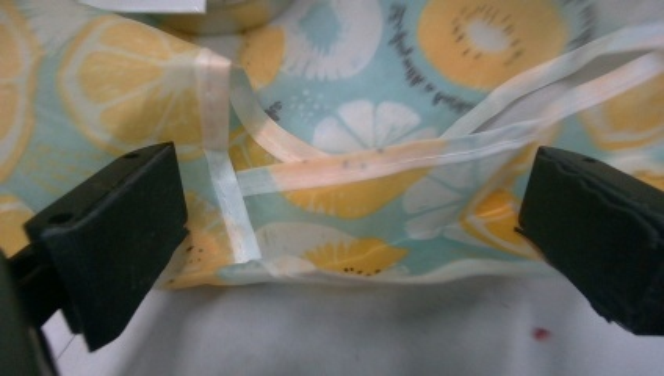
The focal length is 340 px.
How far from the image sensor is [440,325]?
3.63 inches

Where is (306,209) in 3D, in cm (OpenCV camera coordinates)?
(-0.7, 0.6, 9.5)

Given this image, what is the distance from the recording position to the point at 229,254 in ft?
0.280

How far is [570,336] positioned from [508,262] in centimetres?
2.5

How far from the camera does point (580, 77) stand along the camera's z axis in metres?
0.113

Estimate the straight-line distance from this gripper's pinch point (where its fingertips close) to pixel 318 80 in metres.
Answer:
0.033

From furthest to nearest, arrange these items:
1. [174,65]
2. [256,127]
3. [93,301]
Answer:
[256,127] > [174,65] > [93,301]

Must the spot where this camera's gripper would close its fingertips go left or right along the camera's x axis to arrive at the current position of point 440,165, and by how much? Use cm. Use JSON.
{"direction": "right", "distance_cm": 2.7}

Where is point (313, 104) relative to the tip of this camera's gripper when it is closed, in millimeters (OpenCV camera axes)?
(-11, -23, 3)

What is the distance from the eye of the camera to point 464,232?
101 mm

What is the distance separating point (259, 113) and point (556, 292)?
0.099 meters

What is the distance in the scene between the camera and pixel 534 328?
89 millimetres

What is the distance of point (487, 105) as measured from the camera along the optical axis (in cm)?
11.3

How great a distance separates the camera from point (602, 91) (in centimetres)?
10.9

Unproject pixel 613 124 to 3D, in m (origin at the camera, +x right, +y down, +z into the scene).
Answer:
(0.083, -0.019, 0.100)

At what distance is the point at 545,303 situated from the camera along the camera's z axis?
9.2 centimetres

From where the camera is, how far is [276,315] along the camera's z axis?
9.5 centimetres

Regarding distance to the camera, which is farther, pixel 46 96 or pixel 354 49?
pixel 354 49

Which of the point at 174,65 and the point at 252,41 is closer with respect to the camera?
the point at 174,65

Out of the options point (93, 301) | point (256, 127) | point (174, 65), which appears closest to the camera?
point (93, 301)

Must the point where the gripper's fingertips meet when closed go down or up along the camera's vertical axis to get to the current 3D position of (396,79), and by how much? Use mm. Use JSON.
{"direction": "up", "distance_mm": 33}

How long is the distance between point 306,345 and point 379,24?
110mm

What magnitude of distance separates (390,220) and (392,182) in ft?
0.036

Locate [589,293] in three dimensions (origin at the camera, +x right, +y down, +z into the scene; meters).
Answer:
(0.053, 0.022, 0.070)

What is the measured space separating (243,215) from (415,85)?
2.83 inches

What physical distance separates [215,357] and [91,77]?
7.9 cm

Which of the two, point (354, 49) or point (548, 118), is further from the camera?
point (354, 49)
